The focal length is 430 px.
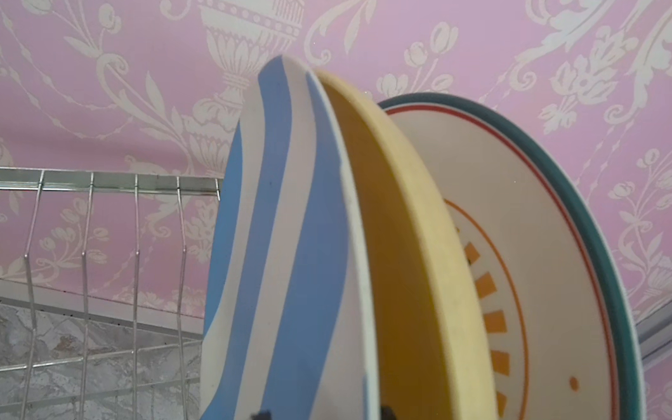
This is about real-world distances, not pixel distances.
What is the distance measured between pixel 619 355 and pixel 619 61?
0.329 meters

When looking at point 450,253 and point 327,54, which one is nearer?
point 450,253

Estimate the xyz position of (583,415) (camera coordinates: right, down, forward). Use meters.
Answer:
(0.068, 0.053, 0.124)

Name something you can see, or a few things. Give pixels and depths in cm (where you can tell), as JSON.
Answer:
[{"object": "blue-white striped plate", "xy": [287, 278]}, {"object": "orange sunburst plate", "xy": [560, 310], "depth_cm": 13.3}, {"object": "yellow plate", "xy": [407, 291]}]

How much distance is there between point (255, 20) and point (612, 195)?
39.4 cm

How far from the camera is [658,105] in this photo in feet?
1.275

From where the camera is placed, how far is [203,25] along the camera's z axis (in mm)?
327

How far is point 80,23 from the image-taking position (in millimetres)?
324

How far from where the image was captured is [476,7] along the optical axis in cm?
32.6

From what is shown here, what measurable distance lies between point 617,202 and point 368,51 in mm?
315

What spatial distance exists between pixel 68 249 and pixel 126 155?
167 mm

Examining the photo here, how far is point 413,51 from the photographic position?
0.348 meters

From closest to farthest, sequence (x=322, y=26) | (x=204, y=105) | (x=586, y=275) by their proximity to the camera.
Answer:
1. (x=586, y=275)
2. (x=322, y=26)
3. (x=204, y=105)

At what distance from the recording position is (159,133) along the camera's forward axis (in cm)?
39.1

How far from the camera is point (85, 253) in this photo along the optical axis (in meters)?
0.494

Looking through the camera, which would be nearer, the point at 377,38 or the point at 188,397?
the point at 377,38

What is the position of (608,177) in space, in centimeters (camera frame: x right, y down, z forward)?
(27.3, -3.2, 44.2)

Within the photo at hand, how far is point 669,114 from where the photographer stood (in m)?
0.394
